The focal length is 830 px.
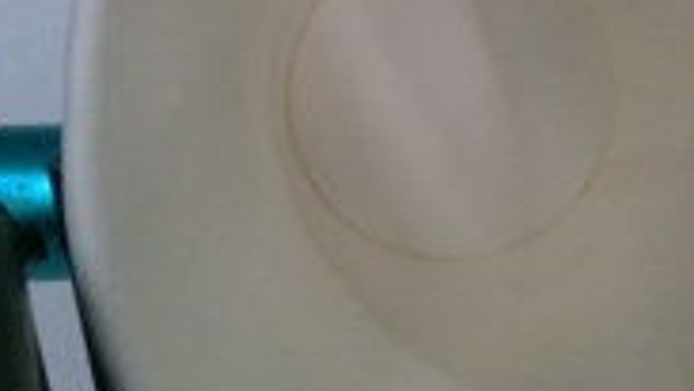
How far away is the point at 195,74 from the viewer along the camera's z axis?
93 mm

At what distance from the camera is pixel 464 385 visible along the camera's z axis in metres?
0.108

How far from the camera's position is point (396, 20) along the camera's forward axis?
0.473 feet

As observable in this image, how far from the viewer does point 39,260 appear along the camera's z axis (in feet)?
0.283

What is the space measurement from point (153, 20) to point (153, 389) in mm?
36

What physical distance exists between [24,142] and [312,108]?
0.213 feet

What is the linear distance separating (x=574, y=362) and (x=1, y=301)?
0.070 m

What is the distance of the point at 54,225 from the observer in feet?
0.280

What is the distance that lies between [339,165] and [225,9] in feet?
0.172

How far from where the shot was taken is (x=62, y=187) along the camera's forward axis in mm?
85

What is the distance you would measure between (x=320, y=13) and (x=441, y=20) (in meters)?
0.022

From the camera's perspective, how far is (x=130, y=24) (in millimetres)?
81

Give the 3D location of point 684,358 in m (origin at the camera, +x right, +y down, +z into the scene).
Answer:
(0.040, 0.019, 0.097)

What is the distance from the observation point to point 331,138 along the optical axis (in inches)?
5.76

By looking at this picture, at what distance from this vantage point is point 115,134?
8.1 centimetres

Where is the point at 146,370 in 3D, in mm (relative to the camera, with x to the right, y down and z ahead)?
(-18, 16, 78)

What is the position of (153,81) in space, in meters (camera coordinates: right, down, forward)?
(-0.020, -0.012, 0.086)
